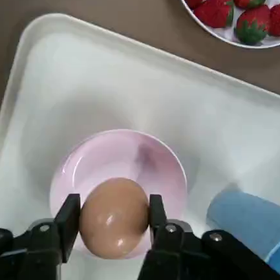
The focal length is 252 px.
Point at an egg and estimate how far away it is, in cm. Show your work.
Location: (112, 207)
Opposite edges: (114, 178), (114, 258)
Span in the image = 258 − 178 = 80 px
Real span ≈ 4.4 cm
Depth = focal length × real span / span in the image = 252 × 4.4 / 80 = 13.9 cm
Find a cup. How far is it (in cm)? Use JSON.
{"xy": [260, 231], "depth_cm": 20.6}
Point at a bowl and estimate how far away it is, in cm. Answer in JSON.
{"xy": [144, 157], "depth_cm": 24.1}
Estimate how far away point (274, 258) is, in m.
0.22
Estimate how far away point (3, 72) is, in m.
0.23
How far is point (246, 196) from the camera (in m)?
0.26
